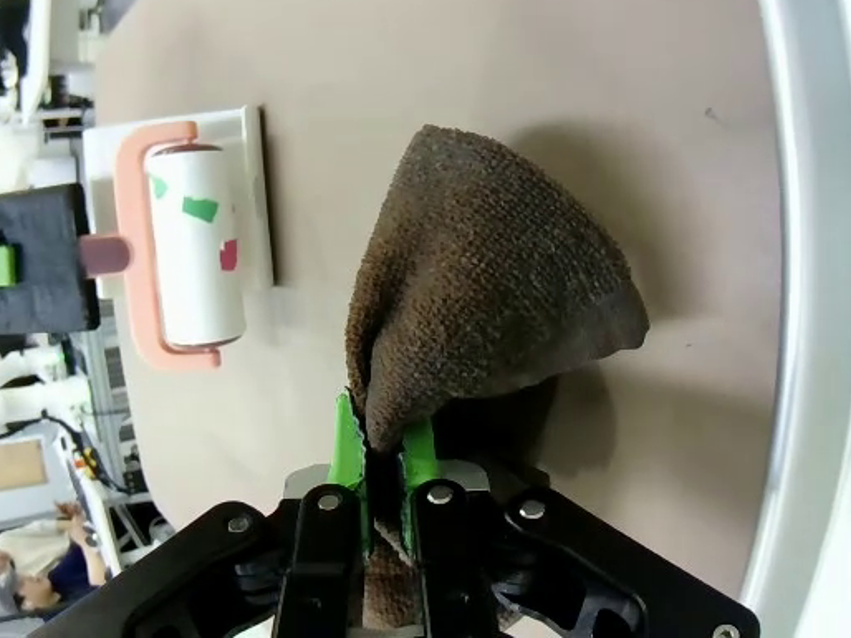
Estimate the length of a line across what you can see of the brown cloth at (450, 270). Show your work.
Real span ≈ 5.7 cm
Edge pixels: (350, 313), (587, 213)
Span in pixels = sqrt((587 - 350)^2 + (313 - 213)^2) = 257 px
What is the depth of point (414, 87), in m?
0.238
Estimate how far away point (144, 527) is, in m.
2.106
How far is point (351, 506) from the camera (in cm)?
9.8
